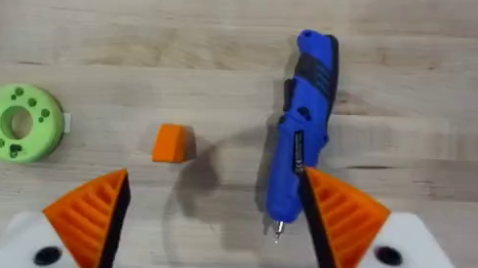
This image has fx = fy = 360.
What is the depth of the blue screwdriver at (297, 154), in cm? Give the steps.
Real size ≈ 20.0 cm
Endpoints: (285, 222), (320, 34)
Apparent size = √((320 - 285)² + (222 - 34)²) = 191 px
Distance from the camera = focal length · real size / apparent size = 360 · 20.0 / 191 = 37.7 cm
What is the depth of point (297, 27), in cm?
40.8
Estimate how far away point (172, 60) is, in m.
0.412
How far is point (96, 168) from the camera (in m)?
0.413
